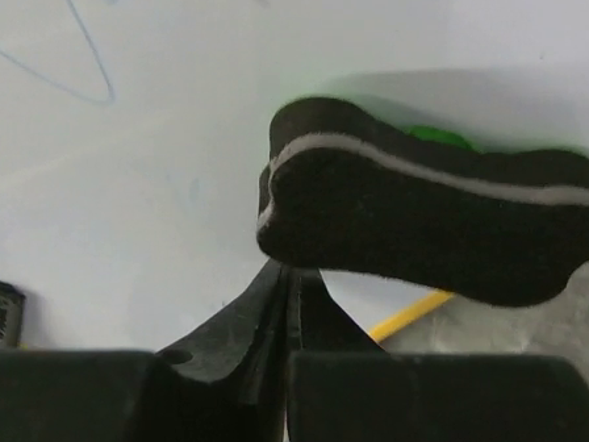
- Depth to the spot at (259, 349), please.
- About 7.8 centimeters.
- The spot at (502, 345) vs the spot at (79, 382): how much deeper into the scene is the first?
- About 15.0 centimeters.
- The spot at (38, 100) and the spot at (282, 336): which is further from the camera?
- The spot at (38, 100).
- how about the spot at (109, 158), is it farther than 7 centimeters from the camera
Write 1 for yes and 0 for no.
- 1
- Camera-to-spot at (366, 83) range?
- About 11.3 centimeters.
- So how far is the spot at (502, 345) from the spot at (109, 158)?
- About 14.5 centimeters.
